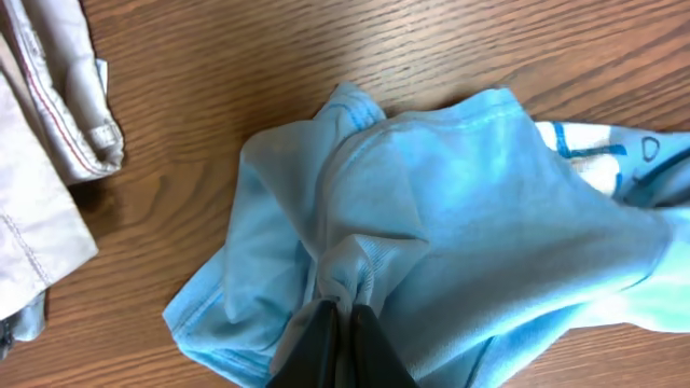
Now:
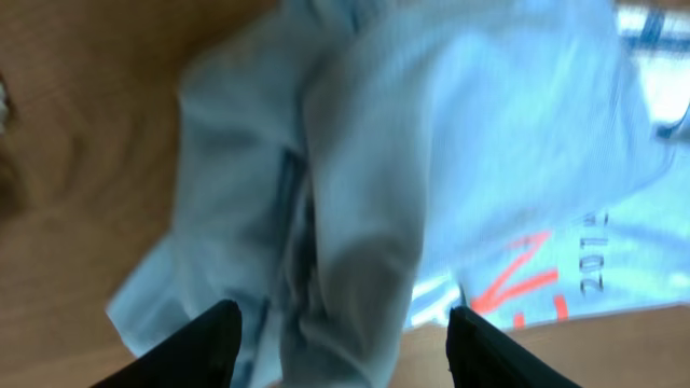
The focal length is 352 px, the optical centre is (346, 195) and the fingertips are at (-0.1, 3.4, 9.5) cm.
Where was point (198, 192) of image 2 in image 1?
[245, 219]
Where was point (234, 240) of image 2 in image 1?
[268, 255]
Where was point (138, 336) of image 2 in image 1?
[186, 332]
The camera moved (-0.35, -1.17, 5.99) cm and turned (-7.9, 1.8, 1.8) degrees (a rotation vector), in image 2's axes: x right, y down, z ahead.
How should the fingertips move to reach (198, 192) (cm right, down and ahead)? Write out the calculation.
Same point in image 1: (245, 219)
Lens distortion: small
Corrected for the turn = (245, 219) rotated by (7.9, -1.8, -1.8) degrees = (233, 174)
Shift in x = 233 − 198 = 35 px
Pixels from centre = 233 − 346 = -113 px
Depth = (focal length × move right − pixels from centre × move ahead) ÷ shift = (352 × (-0.35) − (-113) × 5.99) ÷ 35 = (-123.2 − (-676.87)) ÷ 35 = 553.67 ÷ 35 = 15.8 cm
Right of the camera = (x − centre x) × depth ÷ focal length = (198 − 346) × 15.8 ÷ 352 = -6.6 cm
Down from the camera = (y − centre y) × depth ÷ focal length = (192 − 195) × 15.8 ÷ 352 = -0.1 cm
From the fingertips = (right, down, depth) − fingertips = (-6.6, -0.1, 15.8) − (-0.1, 3.4, 9.5) = (-6.5, -3.5, 6.3) cm
Between the fingers? no
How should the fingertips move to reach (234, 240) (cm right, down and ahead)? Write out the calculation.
Same point in image 1: (268, 255)
Lens distortion: small
Corrected for the turn = (268, 255) rotated by (7.9, -1.8, -1.8) degrees = (259, 209)
Shift in y = 209 − 240 = -31 px
Pixels from centre = 209 − 195 = 14 px
Depth = (focal length × move down − pixels from centre × move ahead) ÷ shift = (352 × (-1.17) − 14 × 5.99) ÷ (-31) = (-411.84 − 83.86) ÷ (-31) = -495.7 ÷ (-31) = 16.0 cm
Right of the camera = (x − centre x) × depth ÷ focal length = (234 − 346) × 16.0 ÷ 352 = -5.1 cm
Down from the camera = (y − centre y) × depth ÷ focal length = (240 − 195) × 16.0 ÷ 352 = 2.0 cm
From the fingertips = (right, down, depth) − fingertips = (-5.1, 2.0, 16.0) − (-0.1, 3.4, 9.5) = (-5.0, -1.4, 6.5) cm
Between the fingers? no
